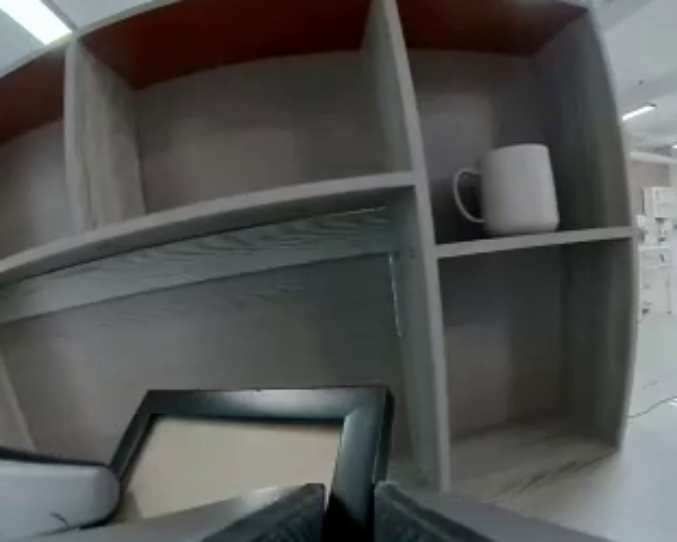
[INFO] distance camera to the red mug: can't see any red mug
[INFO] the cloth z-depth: not in view
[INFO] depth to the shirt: no shirt in view
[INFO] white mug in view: 1
